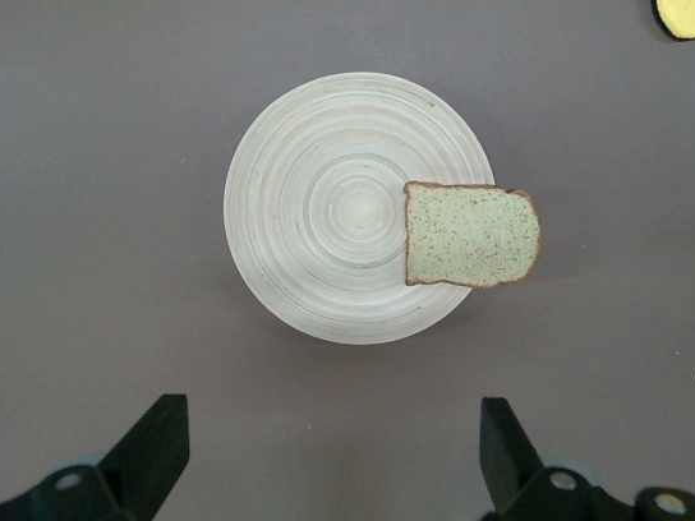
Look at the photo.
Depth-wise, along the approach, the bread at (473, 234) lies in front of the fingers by 35.9 cm.
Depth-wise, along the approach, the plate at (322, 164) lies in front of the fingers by 39.7 cm.
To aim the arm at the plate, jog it 4.1 cm to the left and 9.0 cm up.
